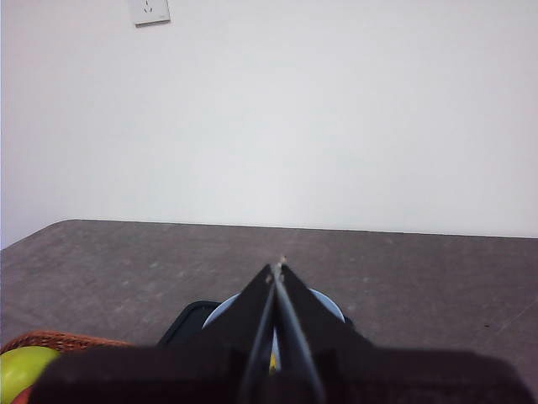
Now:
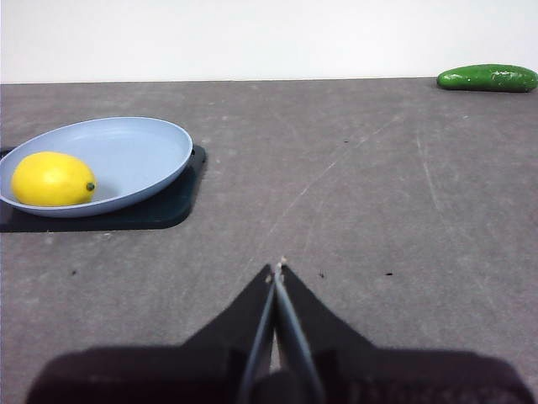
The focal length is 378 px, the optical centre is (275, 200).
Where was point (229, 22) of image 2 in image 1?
[369, 185]
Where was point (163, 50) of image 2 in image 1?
[311, 205]
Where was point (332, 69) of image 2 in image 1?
[466, 226]
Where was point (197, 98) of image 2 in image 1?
[338, 251]
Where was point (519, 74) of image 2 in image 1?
out of view
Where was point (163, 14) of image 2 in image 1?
[314, 179]
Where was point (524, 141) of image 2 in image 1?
out of view
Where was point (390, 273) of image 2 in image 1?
out of view
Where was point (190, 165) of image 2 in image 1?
hidden
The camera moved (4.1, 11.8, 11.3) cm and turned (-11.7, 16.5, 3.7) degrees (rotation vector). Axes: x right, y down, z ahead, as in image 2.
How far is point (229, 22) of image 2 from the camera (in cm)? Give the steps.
In image 1: (369, 185)
Lens distortion: small
Without the rotation = (369, 185) rotated by (11.7, -16.5, -3.7) degrees = (255, 104)
Disparity in y = 104 − 22 = 82 px
Pixels from centre = 104 − 200 = -96 px
Depth = (focal length × move down − pixels from centre × move ahead) / disparity = (378 × 11.8 − (-96) × 11.3) / 82 = (4460.4 − (-1084.8)) / 82 = 5545.2 / 82 = 67.6 cm
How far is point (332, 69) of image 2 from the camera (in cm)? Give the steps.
In image 1: (466, 226)
Lens distortion: small
Without the rotation = (466, 226) rotated by (11.7, -16.5, -3.7) degrees = (343, 141)
Disparity in y = 141 − 69 = 72 px
Pixels from centre = 141 − 200 = -59 px
Depth = (focal length × move down − pixels from centre × move ahead) / disparity = (378 × 11.8 − (-59) × 11.3) / 72 = (4460.4 − (-666.7)) / 72 = 5127.1 / 72 = 71.2 cm
